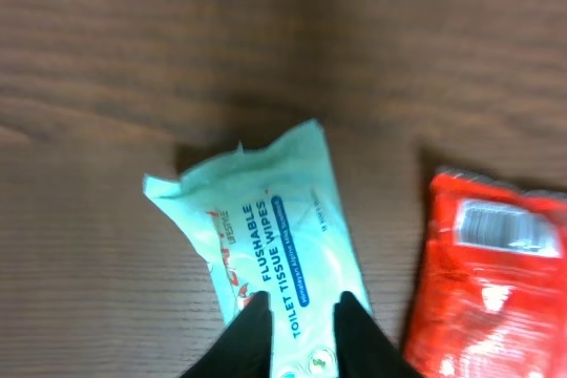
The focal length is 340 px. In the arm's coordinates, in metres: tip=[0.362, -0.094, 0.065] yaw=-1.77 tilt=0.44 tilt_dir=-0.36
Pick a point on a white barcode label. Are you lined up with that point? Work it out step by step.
White barcode label: pixel (497, 226)
Where the gripper would land: (286, 252)
Offset right in the image ≈ 0.094 m
Offset up in the image ≈ 0.017 m
Image right, in the arm's axes = (cos(yaw), sin(yaw)) = (cos(-1.77), sin(-1.77)) = (-0.198, -0.980)
Image up, in the arm's axes = (-sin(yaw), cos(yaw)) = (0.980, -0.198)
Move = offset right × image right + offset up × image up = 0.094 × (-0.198, -0.980) + 0.017 × (0.980, -0.198) = (-0.002, -0.095) m
Goal = tip + move = (0.362, -0.094) + (-0.002, -0.095) = (0.360, -0.189) m
Length of the move = √((-0.002)² + (-0.095)²) = 0.095 m
Lined up (within 0.02 m)? 0.095 ≥ 0.02, so no
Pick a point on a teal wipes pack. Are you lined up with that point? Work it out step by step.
Teal wipes pack: pixel (242, 216)
Where the gripper would land: (286, 252)
Offset right in the image ≈ -0.020 m
Offset up in the image ≈ 0.022 m
Image right, in the arm's axes = (cos(yaw), sin(yaw)) = (cos(-1.77), sin(-1.77)) = (-0.198, -0.980)
Image up, in the arm's axes = (-sin(yaw), cos(yaw)) = (0.980, -0.198)
Move = offset right × image right + offset up × image up = -0.020 × (-0.198, -0.980) + 0.022 × (0.980, -0.198) = (0.026, 0.015) m
Goal = tip + move = (0.362, -0.094) + (0.026, 0.015) = (0.388, -0.079) m
Length of the move = √(0.026² + 0.015²) = 0.030 m
Lined up (within 0.02 m)? 0.030 ≥ 0.02, so no
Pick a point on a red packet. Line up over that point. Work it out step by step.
Red packet: pixel (524, 293)
Where the gripper would land: (286, 252)
Offset right in the image ≈ 0.102 m
Offset up in the image ≈ -0.012 m
Image right, in the arm's axes = (cos(yaw), sin(yaw)) = (cos(-1.77), sin(-1.77)) = (-0.198, -0.980)
Image up, in the arm's axes = (-sin(yaw), cos(yaw)) = (0.980, -0.198)
Move = offset right × image right + offset up × image up = 0.102 × (-0.198, -0.980) + (-0.012) × (0.980, -0.198) = (-0.032, -0.098) m
Goal = tip + move = (0.362, -0.094) + (-0.032, -0.098) = (0.330, -0.192) m
Length of the move = √((-0.032)² + (-0.098)²) = 0.103 m
Lined up before the move (within 0.02 m)? 0.103 ≥ 0.02, so no
